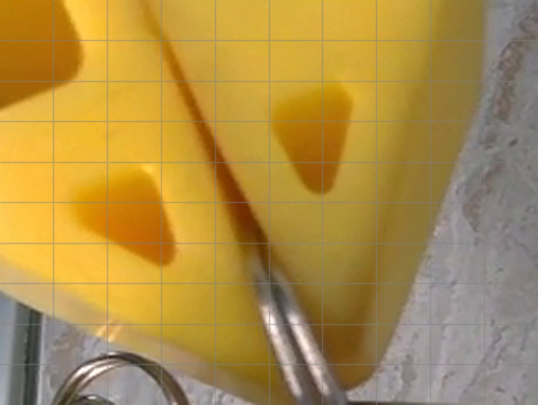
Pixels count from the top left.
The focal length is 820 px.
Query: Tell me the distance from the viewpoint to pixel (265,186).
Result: ~5.1 centimeters
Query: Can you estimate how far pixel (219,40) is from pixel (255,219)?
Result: ~1.1 centimeters
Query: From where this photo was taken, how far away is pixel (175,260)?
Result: ~5.1 centimeters
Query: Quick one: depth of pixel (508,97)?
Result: ~34.0 centimeters
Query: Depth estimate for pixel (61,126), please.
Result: ~5.1 centimeters
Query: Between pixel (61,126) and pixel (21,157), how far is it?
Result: ~0.3 centimeters
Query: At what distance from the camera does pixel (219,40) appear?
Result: ~5.1 centimeters
